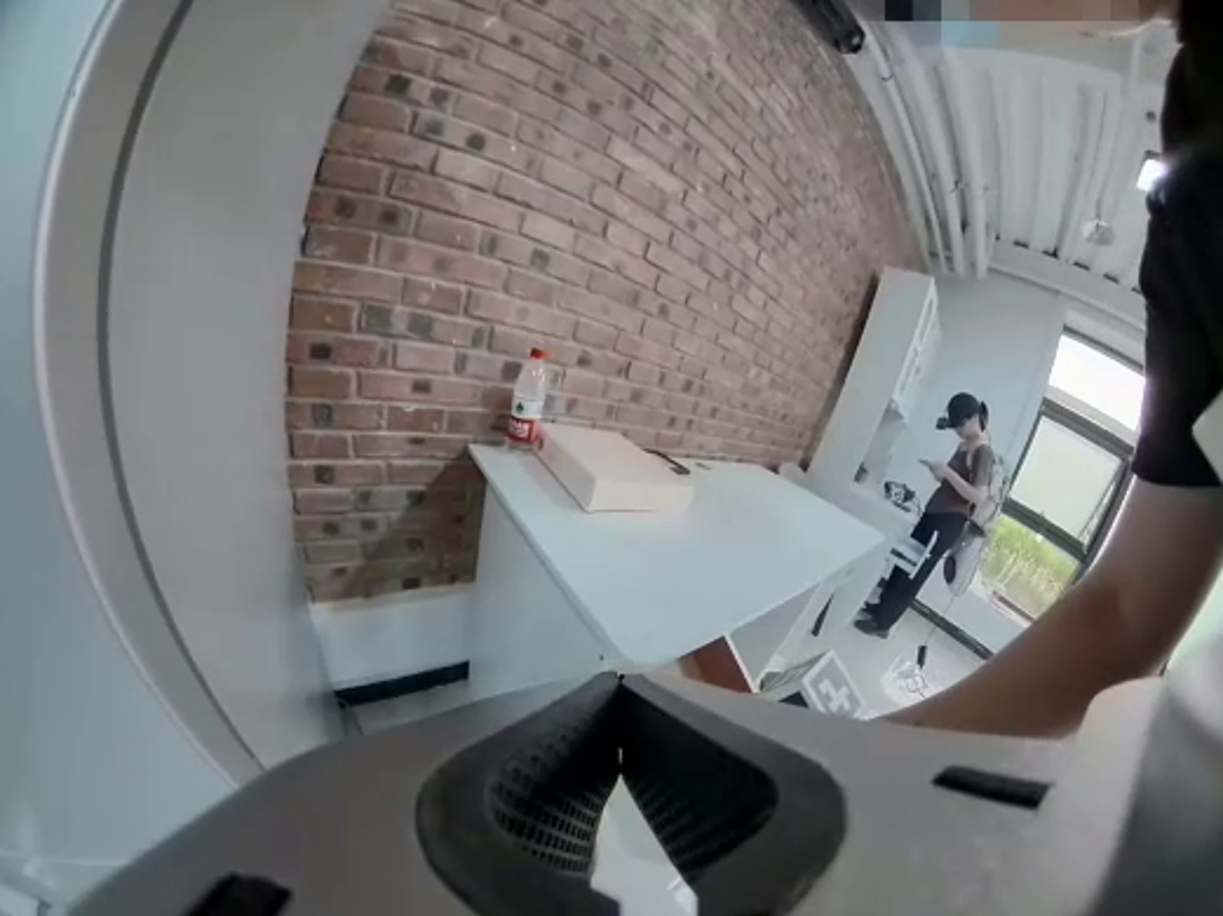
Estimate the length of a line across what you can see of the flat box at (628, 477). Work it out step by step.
Physical size ~ 29.6 cm
Edges: (544, 463), (687, 487)
Apparent size = sqrt((687 - 544)**2 + (487 - 463)**2) = 145 px
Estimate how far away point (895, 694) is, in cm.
150.7
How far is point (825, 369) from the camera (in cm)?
158.4
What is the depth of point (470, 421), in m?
0.724
